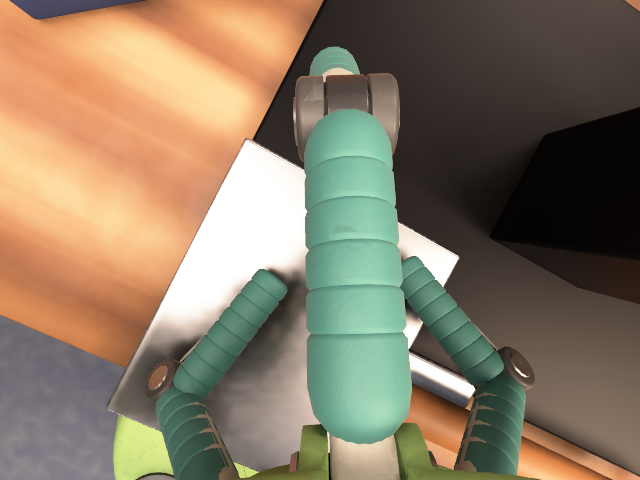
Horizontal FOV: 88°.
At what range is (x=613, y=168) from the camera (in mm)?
100

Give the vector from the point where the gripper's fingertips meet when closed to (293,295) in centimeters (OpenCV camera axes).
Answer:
(-1.6, 3.2, 0.3)

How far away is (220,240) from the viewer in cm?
12.9

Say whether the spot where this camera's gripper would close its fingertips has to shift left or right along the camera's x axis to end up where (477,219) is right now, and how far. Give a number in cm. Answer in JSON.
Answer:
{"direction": "right", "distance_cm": 6.1}

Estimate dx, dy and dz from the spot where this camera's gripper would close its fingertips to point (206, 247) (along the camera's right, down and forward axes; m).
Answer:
(-0.049, 0.012, -0.002)

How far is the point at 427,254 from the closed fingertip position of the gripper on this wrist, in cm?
4.3

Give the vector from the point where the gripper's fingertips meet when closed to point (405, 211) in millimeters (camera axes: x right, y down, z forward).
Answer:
(30, -2, 8)

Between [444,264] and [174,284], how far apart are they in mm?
109

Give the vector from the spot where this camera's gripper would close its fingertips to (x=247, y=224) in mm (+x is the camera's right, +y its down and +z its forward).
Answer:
(-33, 3, -1)

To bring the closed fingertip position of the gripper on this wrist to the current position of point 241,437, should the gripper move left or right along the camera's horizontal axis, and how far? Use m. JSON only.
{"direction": "left", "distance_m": 0.038}

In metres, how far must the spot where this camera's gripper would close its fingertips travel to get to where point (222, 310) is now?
0.06

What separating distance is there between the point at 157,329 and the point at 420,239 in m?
0.11

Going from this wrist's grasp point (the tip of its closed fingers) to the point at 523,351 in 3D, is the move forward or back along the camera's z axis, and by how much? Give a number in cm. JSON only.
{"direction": "forward", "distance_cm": 1.9}

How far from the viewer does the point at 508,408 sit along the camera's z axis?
0.316 feet

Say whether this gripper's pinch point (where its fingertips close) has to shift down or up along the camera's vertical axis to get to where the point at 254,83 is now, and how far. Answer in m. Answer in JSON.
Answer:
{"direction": "up", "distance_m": 0.057}

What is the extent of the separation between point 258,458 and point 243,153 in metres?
0.12

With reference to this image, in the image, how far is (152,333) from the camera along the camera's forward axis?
130 mm

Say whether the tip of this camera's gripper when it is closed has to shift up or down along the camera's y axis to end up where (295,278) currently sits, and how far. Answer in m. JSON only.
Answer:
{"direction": "down", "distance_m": 0.025}

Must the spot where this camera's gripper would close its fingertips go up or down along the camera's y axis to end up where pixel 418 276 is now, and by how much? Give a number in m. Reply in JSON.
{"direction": "down", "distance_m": 0.023}

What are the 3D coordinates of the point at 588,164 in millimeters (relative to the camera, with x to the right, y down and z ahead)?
(88, -25, 110)
